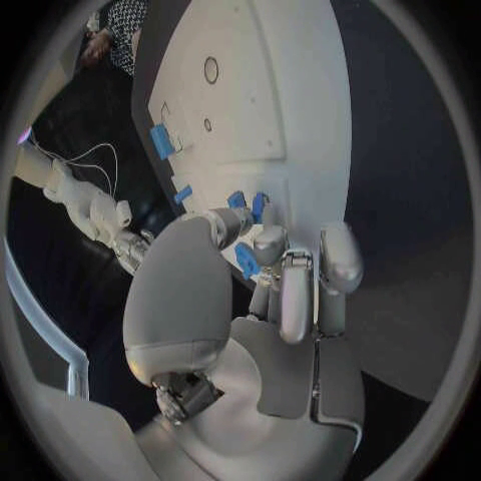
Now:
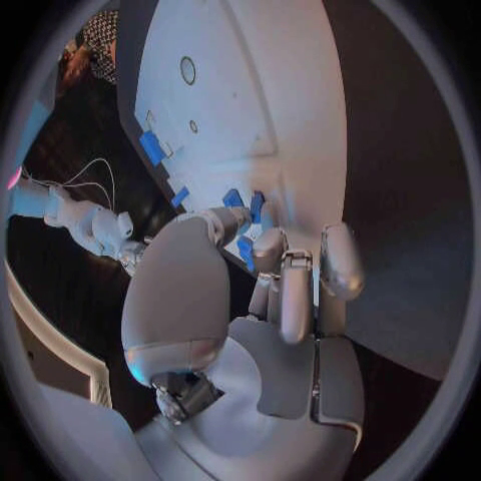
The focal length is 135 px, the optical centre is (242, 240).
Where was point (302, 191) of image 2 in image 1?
[305, 199]
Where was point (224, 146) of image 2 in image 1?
[236, 148]
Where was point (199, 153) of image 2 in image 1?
[209, 152]
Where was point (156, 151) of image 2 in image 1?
[165, 146]
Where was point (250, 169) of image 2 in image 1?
[257, 173]
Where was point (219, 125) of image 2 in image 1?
[234, 127]
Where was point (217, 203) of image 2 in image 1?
[222, 204]
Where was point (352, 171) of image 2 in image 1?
[353, 182]
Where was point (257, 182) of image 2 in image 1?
[263, 186]
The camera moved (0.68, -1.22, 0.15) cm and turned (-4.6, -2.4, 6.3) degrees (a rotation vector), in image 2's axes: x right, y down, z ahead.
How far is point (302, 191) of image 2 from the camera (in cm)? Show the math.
Same point in image 1: (305, 199)
Lens distortion: too large to triangulate
Depth ≈ 10.5 cm
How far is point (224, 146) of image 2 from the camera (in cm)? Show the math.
Same point in image 1: (236, 148)
Lens distortion: too large to triangulate
Depth ≈ 11.9 cm
